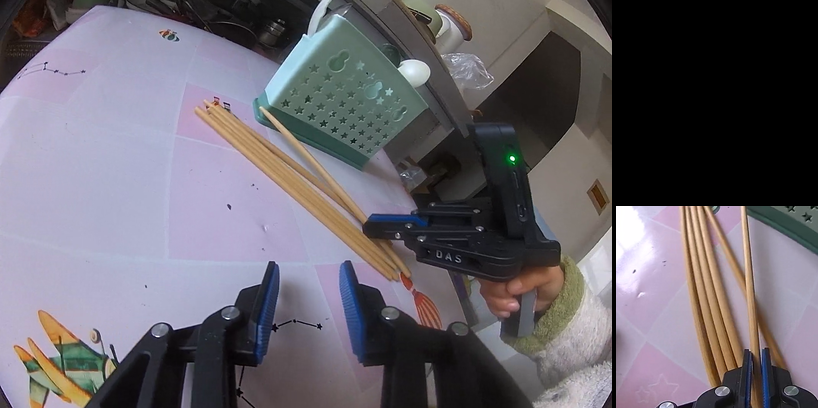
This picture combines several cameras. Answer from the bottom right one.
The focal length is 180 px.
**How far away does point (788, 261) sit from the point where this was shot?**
147 mm

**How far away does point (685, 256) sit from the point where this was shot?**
150 mm

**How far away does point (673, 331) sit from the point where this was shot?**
133 mm

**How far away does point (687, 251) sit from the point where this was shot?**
153 mm

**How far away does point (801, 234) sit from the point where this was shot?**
143 mm

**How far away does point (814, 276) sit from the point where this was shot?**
140 mm

